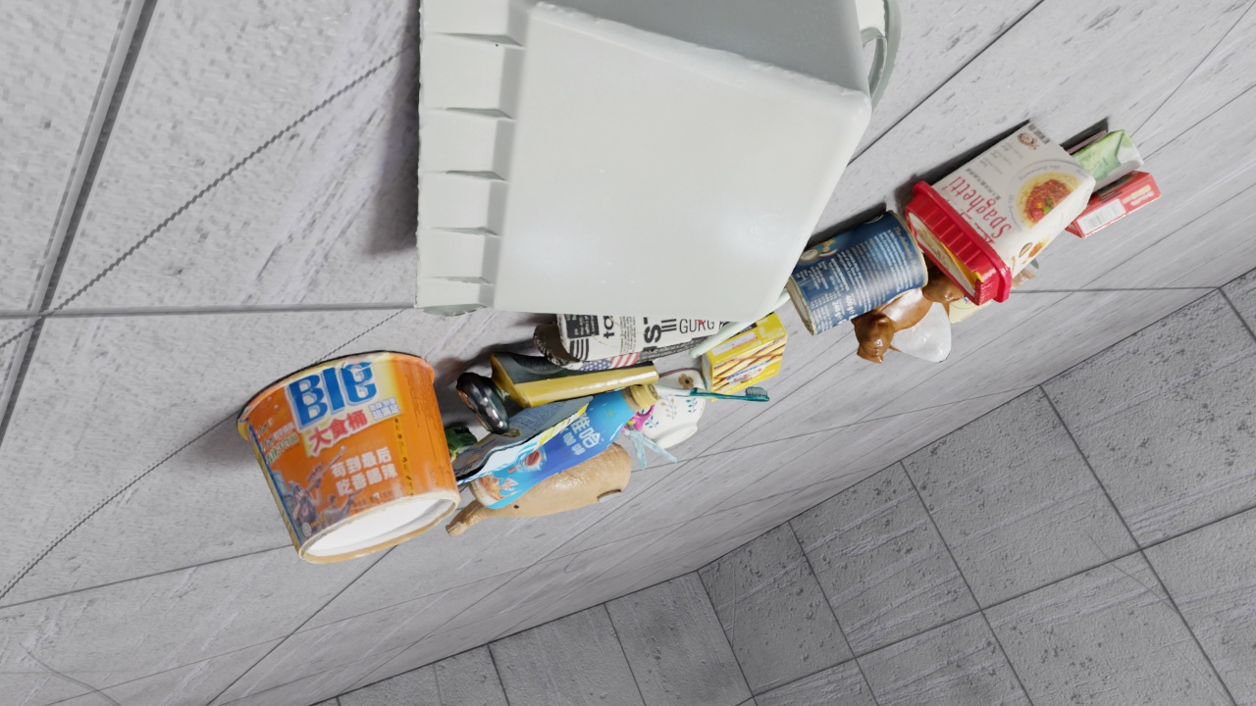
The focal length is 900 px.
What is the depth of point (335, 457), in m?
0.62
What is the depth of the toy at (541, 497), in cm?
104.2
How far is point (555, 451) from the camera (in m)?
0.90
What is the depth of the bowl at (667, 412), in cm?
102.2
